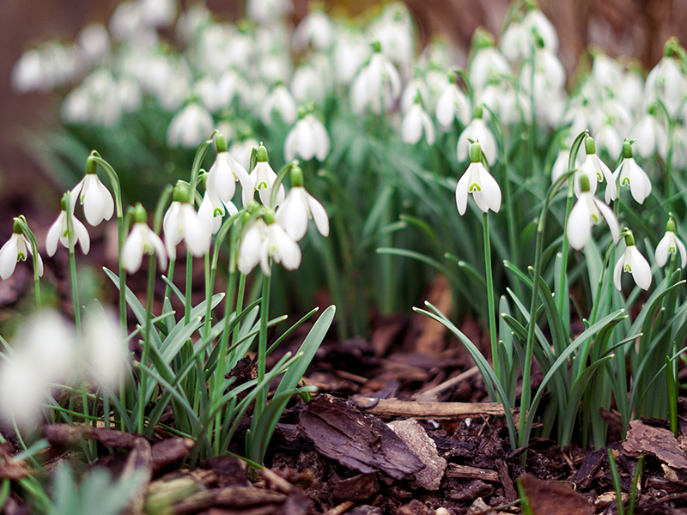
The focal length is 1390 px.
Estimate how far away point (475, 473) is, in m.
0.616
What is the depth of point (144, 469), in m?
0.557
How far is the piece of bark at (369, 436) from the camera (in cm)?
60.8
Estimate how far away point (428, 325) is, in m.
0.785
